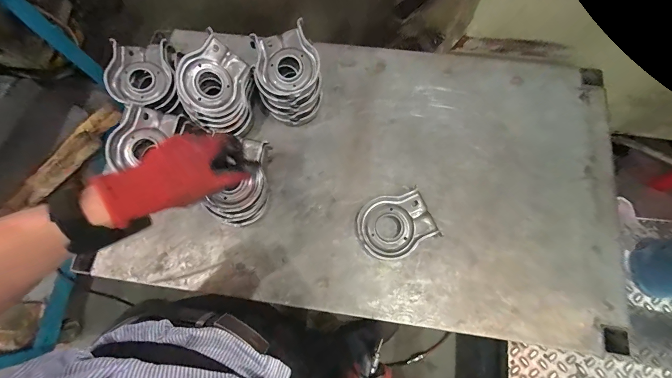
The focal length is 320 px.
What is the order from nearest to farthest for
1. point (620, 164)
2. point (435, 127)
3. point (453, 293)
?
point (453, 293)
point (435, 127)
point (620, 164)

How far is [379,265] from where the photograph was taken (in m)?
0.518

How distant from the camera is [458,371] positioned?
1162 millimetres

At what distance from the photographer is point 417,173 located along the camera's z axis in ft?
1.832

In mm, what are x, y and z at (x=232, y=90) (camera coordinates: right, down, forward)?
(-181, -172, 552)

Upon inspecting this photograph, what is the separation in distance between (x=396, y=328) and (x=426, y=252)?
770 millimetres

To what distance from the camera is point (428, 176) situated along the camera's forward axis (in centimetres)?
55.7

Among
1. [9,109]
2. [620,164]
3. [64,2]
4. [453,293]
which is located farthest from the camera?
[64,2]

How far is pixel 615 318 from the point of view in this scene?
0.483 m

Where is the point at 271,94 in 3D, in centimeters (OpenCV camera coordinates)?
(-10.6, -15.5, 51.9)

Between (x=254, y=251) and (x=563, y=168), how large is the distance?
0.553 meters

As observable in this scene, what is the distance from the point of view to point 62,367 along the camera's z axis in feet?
0.909

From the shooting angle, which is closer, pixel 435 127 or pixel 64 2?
pixel 435 127

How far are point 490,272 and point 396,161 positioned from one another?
241 mm

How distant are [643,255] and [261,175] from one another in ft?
3.103

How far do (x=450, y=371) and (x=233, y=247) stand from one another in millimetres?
1025

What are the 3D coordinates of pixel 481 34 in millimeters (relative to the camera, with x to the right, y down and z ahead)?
(298, -317, 647)

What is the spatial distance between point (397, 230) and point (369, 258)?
65 millimetres

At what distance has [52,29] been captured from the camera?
4.028 feet

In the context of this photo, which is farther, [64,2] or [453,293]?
[64,2]

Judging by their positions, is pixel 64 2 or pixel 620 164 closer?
pixel 620 164

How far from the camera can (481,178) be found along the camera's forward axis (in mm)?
560

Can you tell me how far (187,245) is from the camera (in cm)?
53.9
